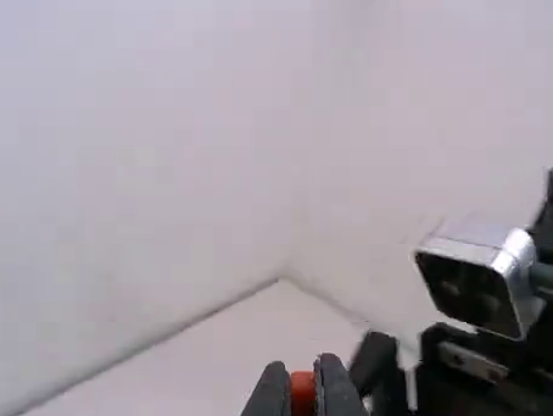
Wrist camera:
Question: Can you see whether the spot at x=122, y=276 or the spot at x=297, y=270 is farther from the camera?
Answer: The spot at x=297, y=270.

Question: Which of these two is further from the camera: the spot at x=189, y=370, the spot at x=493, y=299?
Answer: The spot at x=189, y=370.

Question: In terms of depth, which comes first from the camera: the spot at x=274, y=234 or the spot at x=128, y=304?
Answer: The spot at x=128, y=304.

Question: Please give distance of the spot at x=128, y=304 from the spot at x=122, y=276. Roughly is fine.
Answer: 6 cm.

